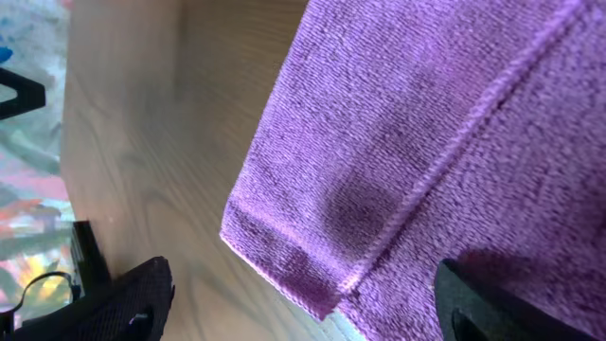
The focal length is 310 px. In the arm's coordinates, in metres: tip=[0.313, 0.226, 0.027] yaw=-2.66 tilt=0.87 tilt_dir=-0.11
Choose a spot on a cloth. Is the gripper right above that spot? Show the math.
Cloth: pixel (426, 159)
Spot straight below the gripper: (359, 261)
Gap right in the image ≈ 0.025 m
Gap up in the image ≈ 0.039 m
Image right, in the arm's axes = (cos(yaw), sin(yaw)) = (cos(-2.66), sin(-2.66)) = (-0.886, -0.463)
Image up, in the arm's axes = (-sin(yaw), cos(yaw)) = (0.463, -0.886)
Move = gap right × image right + gap up × image up = 0.025 × (-0.886, -0.463) + 0.039 × (0.463, -0.886) = (-0.004, -0.046) m
New position = tip + move = (0.313, 0.226) + (-0.004, -0.046) = (0.309, 0.180) m
Distance to move = √((-0.004)² + (-0.046)²) = 0.046 m
Lined up (within 0.02 m)? 0.046 ≥ 0.02, so no
